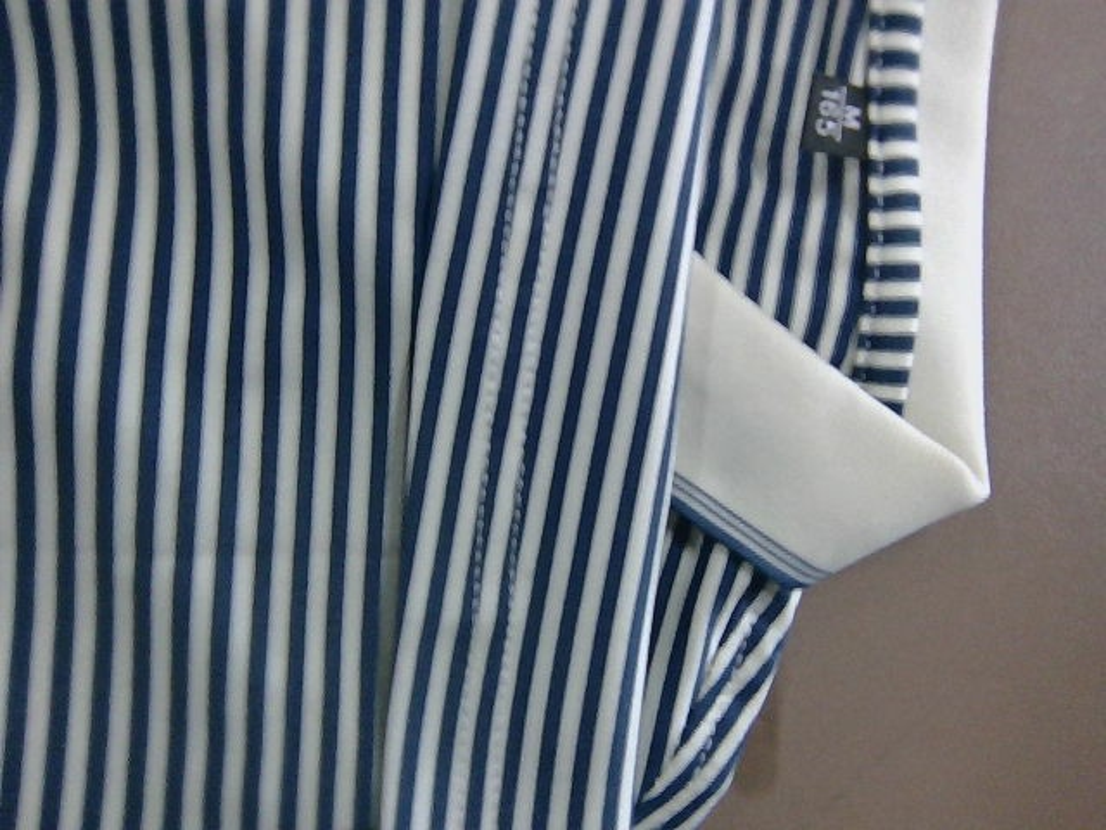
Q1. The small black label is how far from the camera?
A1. 15 centimetres

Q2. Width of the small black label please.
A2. 1 centimetre

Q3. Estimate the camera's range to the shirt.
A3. 14 centimetres

